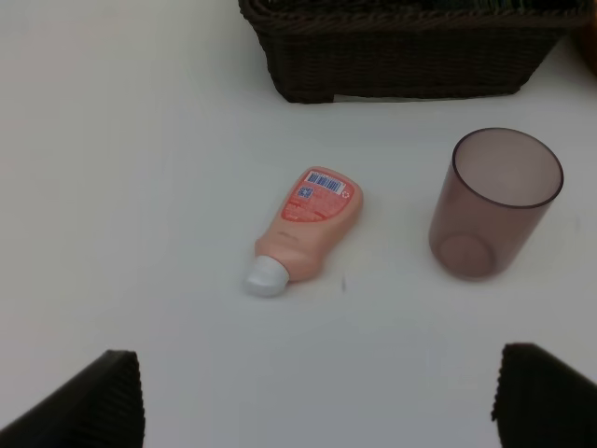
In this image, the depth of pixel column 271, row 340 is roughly 16 in.
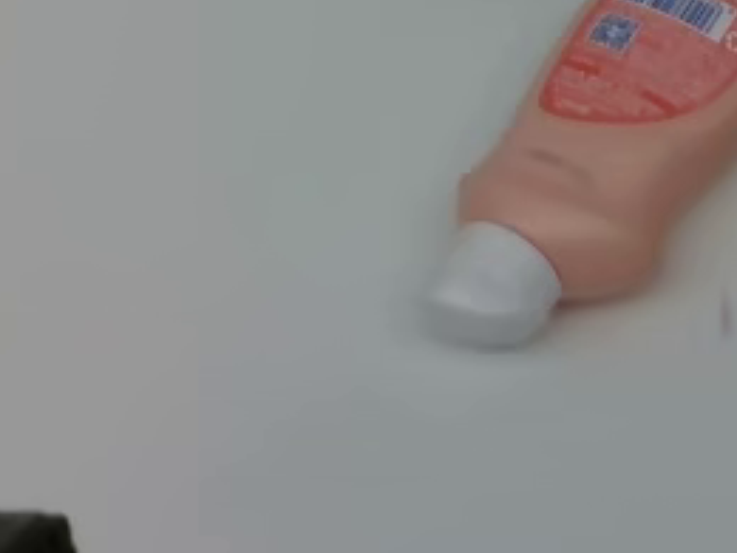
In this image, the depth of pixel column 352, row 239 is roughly 17 in.
